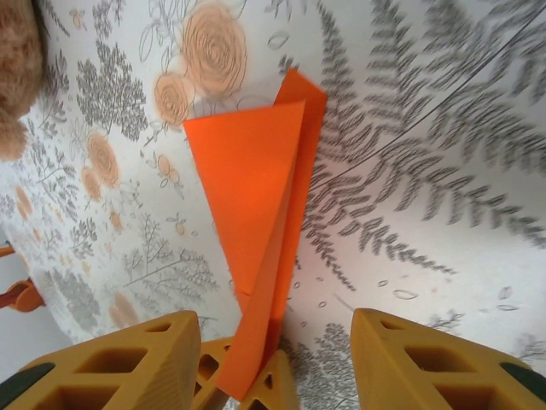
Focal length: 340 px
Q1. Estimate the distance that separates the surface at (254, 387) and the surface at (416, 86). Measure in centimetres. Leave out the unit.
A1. 14.6

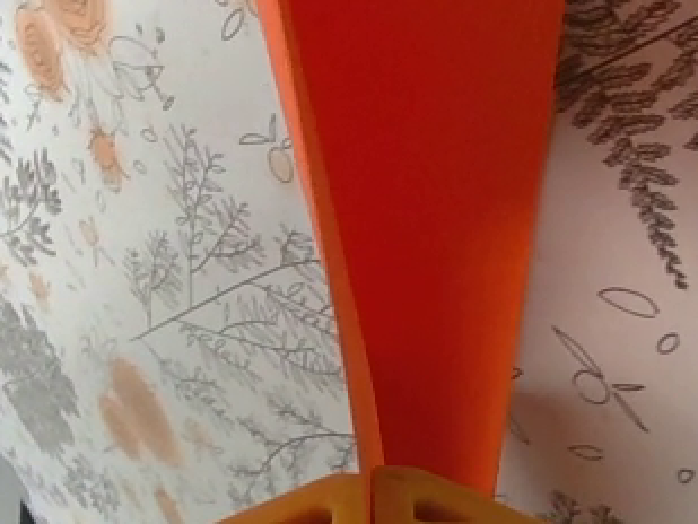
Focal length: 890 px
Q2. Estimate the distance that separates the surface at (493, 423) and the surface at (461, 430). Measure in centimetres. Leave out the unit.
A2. 0.6

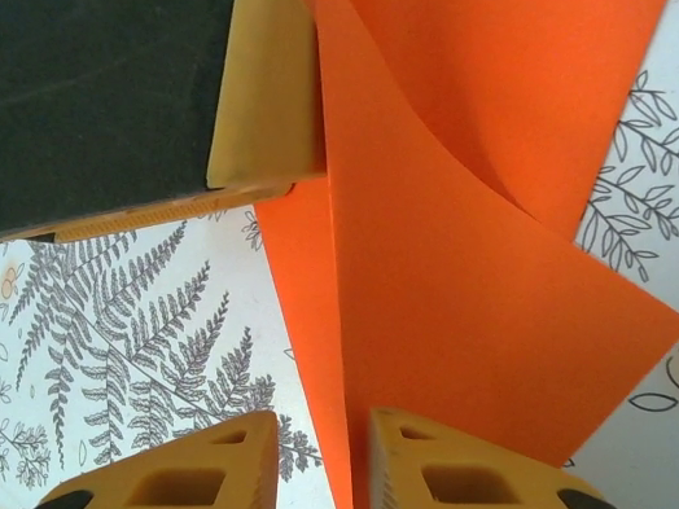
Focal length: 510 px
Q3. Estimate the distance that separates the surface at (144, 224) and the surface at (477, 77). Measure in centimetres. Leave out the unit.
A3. 8.8

